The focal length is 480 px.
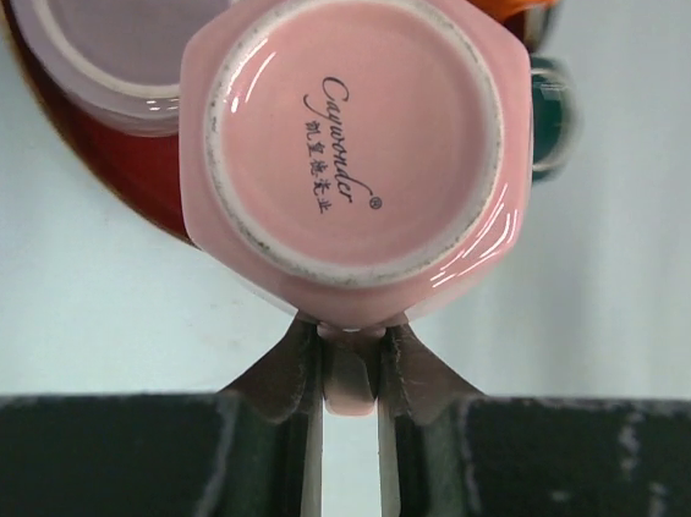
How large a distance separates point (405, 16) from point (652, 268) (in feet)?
1.386

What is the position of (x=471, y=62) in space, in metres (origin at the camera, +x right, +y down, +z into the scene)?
(0.024, -0.037, 0.089)

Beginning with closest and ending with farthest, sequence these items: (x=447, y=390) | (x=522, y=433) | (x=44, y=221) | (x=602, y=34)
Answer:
(x=522, y=433) → (x=447, y=390) → (x=44, y=221) → (x=602, y=34)

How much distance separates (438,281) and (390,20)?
0.051m

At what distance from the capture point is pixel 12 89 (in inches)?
9.14

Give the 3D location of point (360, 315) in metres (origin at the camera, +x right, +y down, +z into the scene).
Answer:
(0.003, 0.012, 0.099)

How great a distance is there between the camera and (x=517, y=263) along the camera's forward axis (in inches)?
14.37

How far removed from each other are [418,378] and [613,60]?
392 mm

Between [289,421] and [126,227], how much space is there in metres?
0.236

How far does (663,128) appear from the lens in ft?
1.311

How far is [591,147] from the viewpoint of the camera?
0.374 metres

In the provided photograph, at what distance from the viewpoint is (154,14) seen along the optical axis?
170 millimetres

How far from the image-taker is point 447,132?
0.092 meters

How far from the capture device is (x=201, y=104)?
0.296 ft

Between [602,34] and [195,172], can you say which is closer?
[195,172]

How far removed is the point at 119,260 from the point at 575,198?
33.2 centimetres

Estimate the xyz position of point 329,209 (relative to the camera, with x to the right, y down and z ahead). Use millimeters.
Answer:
(-3, -10, 93)

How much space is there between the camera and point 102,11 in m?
0.164

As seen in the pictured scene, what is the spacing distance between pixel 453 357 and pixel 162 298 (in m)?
0.209

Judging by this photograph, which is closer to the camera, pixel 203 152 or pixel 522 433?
pixel 522 433

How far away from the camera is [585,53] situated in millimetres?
358

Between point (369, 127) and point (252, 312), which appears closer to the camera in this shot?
point (369, 127)

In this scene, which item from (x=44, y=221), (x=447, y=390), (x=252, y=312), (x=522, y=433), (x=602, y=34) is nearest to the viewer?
(x=522, y=433)
